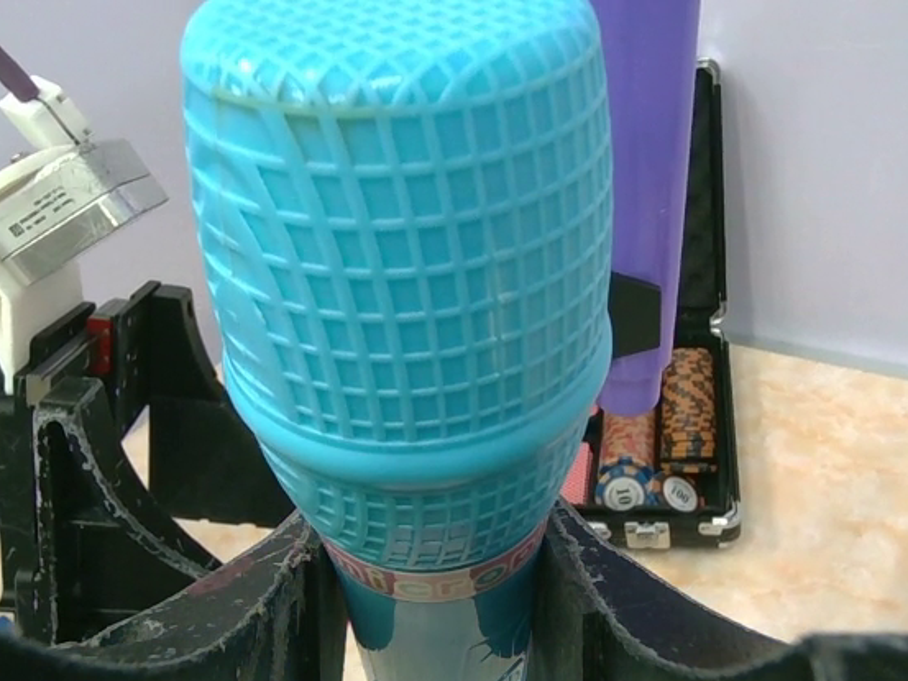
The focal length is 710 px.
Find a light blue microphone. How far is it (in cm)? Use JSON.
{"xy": [401, 122], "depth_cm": 5.5}
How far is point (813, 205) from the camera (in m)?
0.550
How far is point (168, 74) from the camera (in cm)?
74.2
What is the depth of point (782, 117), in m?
0.522
